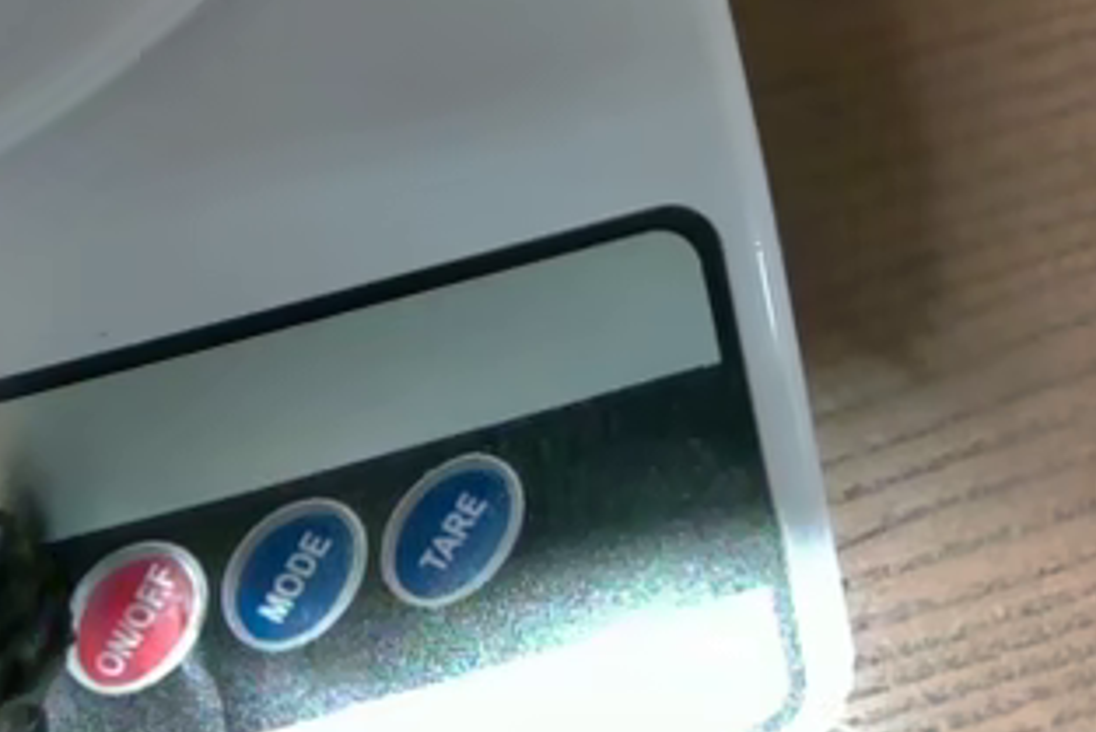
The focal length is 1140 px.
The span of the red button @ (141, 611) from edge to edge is 1 cm.
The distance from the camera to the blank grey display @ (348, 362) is 10 cm.
